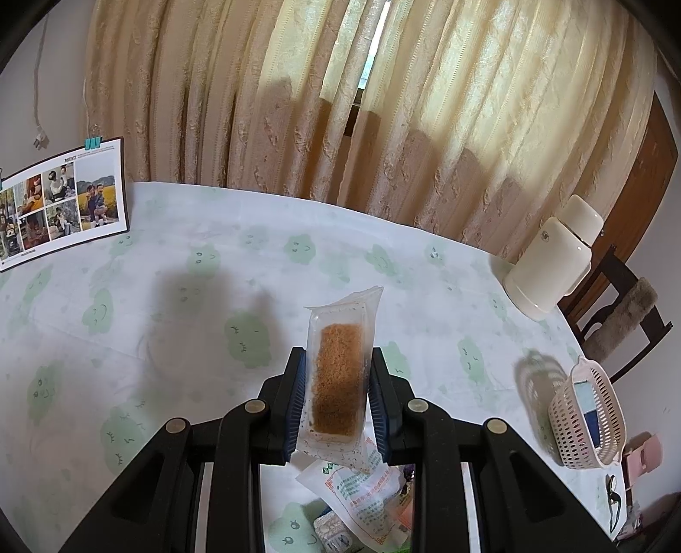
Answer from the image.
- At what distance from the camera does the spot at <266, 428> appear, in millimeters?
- 69 millimeters
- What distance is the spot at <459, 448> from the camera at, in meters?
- 0.060 meters
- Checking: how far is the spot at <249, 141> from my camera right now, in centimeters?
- 72.6 centimeters
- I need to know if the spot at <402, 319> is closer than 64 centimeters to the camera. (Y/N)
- Y
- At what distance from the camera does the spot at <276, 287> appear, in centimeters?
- 30.9 centimeters
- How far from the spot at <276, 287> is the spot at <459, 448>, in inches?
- 10.8 inches
